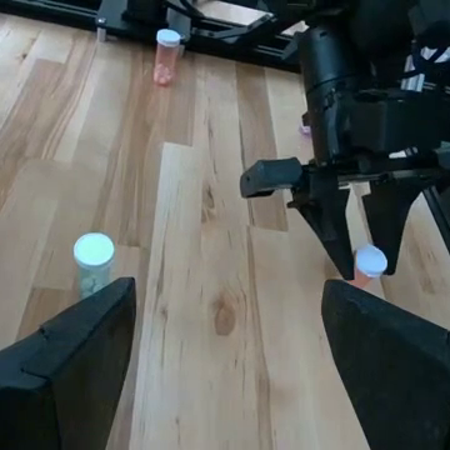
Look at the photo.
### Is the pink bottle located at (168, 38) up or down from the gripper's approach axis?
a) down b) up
b

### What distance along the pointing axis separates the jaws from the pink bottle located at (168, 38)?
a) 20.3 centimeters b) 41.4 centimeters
b

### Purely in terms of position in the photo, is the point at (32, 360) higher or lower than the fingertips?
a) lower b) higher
a

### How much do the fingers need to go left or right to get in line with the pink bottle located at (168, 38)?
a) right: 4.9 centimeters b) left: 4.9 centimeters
b

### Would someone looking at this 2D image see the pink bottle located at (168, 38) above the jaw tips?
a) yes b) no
a

